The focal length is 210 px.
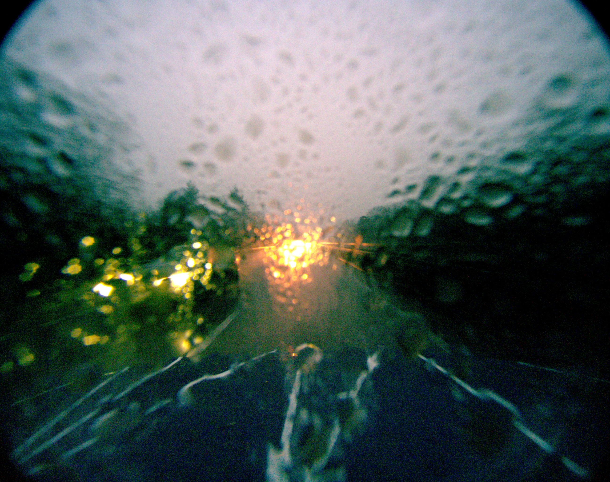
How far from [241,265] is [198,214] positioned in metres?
22.2

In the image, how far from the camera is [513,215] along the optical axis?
132ft

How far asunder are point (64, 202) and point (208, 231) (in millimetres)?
26439

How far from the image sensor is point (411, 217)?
50.9 m

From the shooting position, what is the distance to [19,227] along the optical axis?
65.0 ft

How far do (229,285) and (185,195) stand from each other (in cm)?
6101

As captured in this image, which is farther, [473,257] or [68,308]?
[68,308]

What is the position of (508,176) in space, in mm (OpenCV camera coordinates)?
(30966, -10148, 32710)

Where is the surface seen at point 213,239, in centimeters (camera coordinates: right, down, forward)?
(-1265, -49, 2912)

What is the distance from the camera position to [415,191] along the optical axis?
62.5 meters

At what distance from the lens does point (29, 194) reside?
2238 centimetres

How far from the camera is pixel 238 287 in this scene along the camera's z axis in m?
8.11

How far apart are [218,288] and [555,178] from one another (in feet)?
145

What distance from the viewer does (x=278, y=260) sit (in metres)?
19.6

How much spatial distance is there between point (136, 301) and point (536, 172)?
42.7 meters

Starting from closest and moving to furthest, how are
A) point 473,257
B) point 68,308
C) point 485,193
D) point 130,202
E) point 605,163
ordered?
point 473,257, point 68,308, point 605,163, point 130,202, point 485,193

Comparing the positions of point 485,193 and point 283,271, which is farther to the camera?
point 485,193

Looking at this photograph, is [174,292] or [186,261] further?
[186,261]

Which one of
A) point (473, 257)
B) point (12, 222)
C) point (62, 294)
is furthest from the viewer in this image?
point (12, 222)

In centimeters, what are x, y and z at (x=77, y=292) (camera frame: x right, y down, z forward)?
(-916, 198, 858)

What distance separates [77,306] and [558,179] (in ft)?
159

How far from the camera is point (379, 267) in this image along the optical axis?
36.2ft

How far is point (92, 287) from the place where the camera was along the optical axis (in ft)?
30.7
